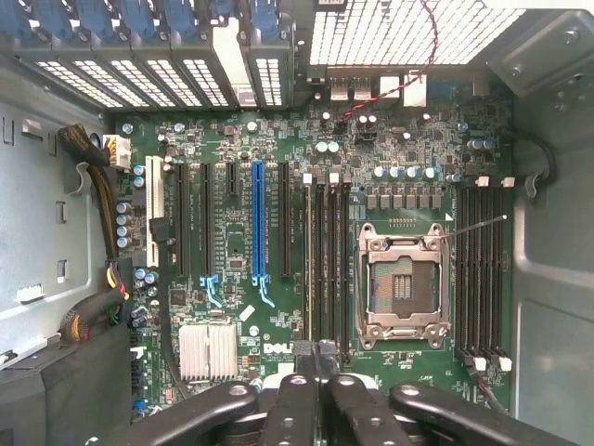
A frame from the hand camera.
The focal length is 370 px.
How far is the spot at pixel (32,19) away from the spot at pixel (375,403) in millimeters?
Answer: 227 millimetres
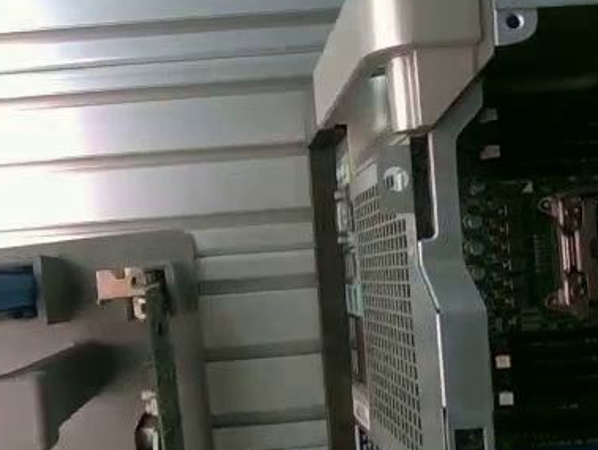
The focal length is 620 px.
How far is the spot at pixel (497,166) away from the spot at pixel (475,255) in millimeters?
Answer: 52 millimetres
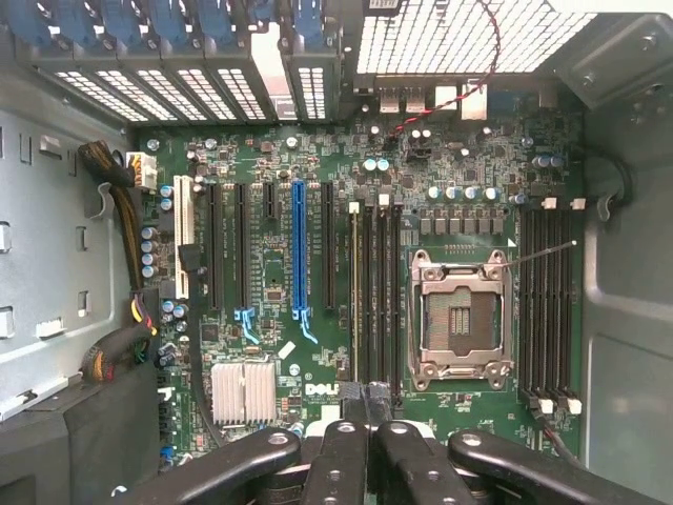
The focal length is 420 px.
How far is the spot at pixel (550,231) away from the spot at pixel (395,123) in millimeters?
Answer: 137 millimetres
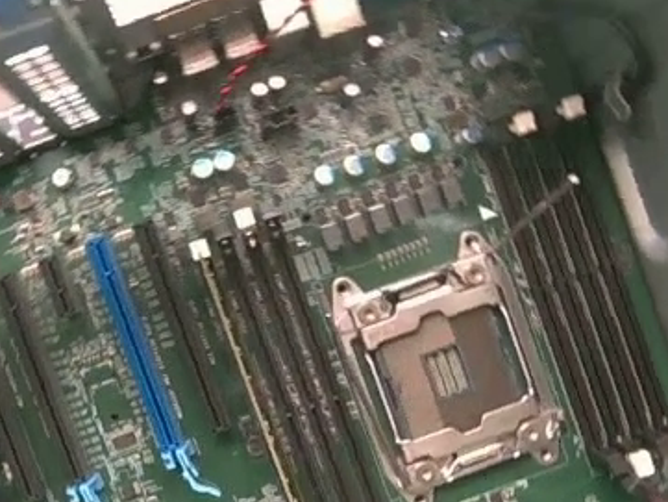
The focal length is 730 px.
How far is the spot at pixel (635,449) away from the spot at pixel (480,436) in millimeters?
Answer: 62 millimetres
